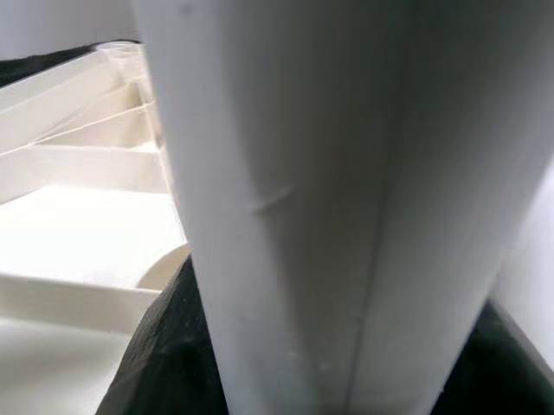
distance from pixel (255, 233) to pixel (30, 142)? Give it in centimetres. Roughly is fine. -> 30
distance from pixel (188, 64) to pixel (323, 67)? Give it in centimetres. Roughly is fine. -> 2
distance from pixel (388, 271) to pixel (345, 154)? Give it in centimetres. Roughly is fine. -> 2
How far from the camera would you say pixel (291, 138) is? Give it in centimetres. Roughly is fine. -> 5
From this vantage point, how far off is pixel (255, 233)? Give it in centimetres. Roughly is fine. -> 5
